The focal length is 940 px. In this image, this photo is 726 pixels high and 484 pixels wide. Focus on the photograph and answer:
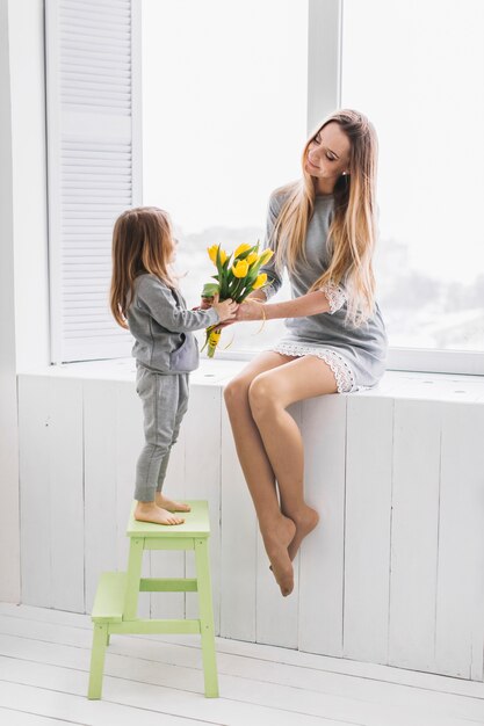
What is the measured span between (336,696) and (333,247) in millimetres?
1094

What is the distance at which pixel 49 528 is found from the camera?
2.75 metres

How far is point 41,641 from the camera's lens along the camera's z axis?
2.54 m

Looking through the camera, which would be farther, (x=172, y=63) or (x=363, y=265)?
(x=172, y=63)

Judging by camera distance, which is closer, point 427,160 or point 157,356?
point 157,356

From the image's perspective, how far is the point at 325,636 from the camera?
8.07 ft

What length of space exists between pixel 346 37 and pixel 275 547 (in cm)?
144

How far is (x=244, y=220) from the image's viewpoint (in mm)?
2896

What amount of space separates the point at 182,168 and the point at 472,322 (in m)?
1.02

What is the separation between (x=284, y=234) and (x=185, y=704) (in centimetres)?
119

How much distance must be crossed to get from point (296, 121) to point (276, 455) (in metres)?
1.06

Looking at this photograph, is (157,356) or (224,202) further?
(224,202)

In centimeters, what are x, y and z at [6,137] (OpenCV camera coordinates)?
(-67, -64, 267)

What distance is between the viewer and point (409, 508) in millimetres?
2330

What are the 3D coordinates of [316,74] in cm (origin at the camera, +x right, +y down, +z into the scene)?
(21, -82, 268)

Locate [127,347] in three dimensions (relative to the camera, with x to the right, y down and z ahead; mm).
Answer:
(-366, -50, 3002)

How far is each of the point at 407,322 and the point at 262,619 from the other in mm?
938

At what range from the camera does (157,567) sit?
8.61ft

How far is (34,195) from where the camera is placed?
2766mm

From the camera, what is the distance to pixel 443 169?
2.65 metres

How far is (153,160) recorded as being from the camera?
3002 millimetres
